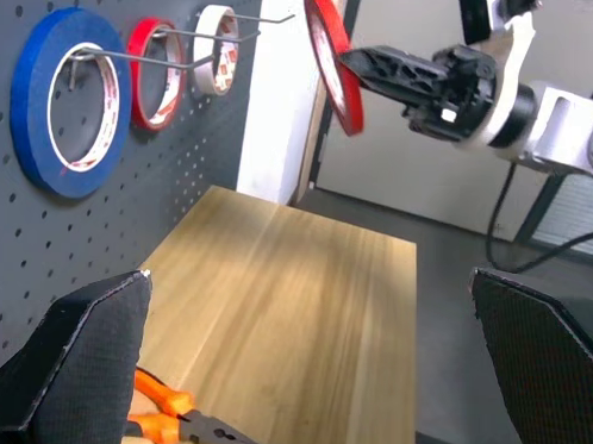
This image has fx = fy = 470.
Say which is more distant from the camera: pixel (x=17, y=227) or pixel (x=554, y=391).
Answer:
Pixel (x=17, y=227)
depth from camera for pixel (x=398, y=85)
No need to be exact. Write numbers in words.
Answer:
Three hundred forty-nine millimetres
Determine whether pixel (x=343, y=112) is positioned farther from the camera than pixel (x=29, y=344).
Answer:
Yes
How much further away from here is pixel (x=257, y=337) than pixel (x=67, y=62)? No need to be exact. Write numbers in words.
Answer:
One hundred fifty-one millimetres
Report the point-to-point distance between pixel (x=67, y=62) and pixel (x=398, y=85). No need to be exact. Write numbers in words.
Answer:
Two hundred twenty-two millimetres
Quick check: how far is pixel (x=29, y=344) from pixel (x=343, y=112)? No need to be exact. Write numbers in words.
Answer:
Three hundred forty-five millimetres
